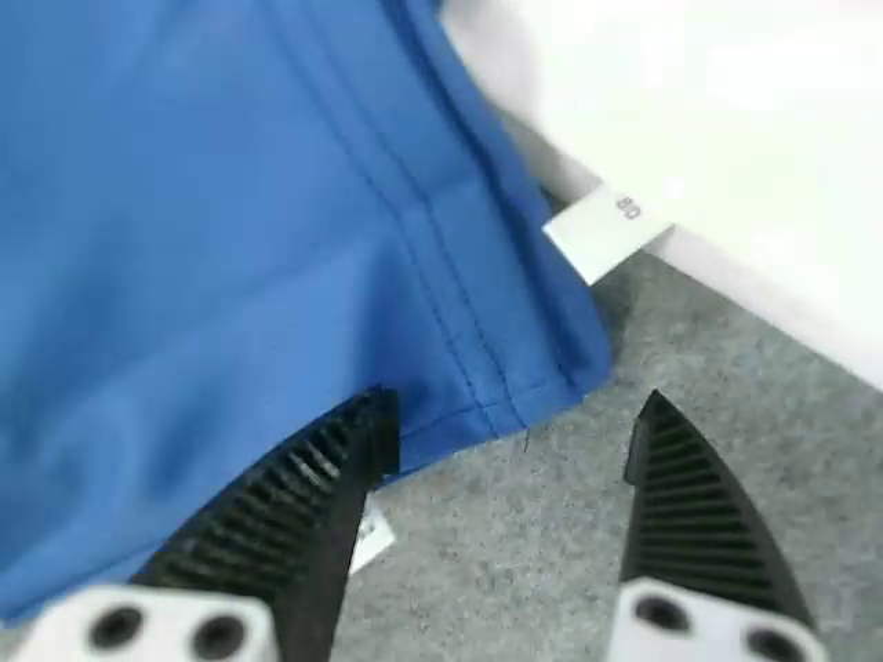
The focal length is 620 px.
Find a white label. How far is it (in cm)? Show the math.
Location: (607, 228)
Edge pixels: (564, 256), (638, 203)
Apparent span = sqrt((638 - 564)**2 + (256 - 203)**2) = 91 px
Physical span ~ 1.8 cm
Depth = focal length * physical span / apparent span = 620 * 1.8 / 91 = 12.3 cm
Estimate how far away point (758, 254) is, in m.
0.12
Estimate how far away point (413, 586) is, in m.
0.17
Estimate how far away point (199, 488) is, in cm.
15.1
